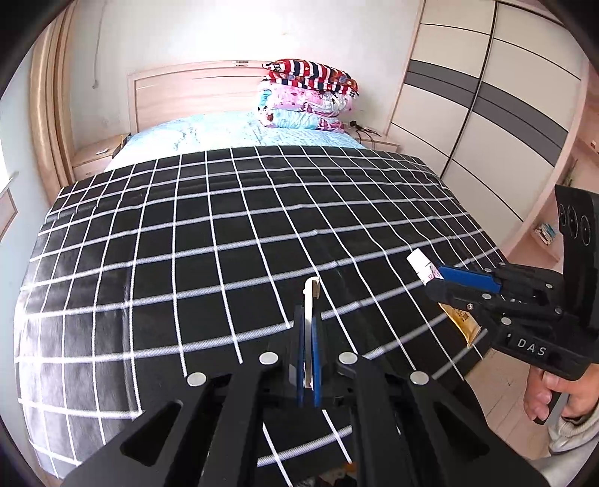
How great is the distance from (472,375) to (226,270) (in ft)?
0.961

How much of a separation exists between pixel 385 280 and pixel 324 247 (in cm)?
8.1

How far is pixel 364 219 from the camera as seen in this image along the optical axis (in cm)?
32.1

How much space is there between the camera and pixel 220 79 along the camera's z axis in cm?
128.5

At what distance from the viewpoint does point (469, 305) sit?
0.122 metres

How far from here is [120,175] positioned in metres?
0.297

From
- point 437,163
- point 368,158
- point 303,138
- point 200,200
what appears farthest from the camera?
point 437,163

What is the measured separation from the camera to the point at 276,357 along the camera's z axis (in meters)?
0.073

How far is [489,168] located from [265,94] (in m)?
1.742

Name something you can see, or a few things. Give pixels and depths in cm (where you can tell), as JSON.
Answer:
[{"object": "tube", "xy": [421, 262], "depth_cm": 16.7}, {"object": "wardrobe", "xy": [505, 112]}, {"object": "nightstand", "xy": [97, 153]}]

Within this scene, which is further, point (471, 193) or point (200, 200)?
point (471, 193)

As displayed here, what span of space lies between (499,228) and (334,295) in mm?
1799

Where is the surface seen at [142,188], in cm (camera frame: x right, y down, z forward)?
(-25.6, -10.6, 28.2)

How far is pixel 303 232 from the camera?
0.280m

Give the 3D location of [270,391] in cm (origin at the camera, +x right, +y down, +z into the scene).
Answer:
(-1.1, 4.3, 6.4)

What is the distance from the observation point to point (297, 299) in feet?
0.712

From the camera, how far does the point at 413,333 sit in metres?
0.210

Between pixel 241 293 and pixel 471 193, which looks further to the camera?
pixel 471 193
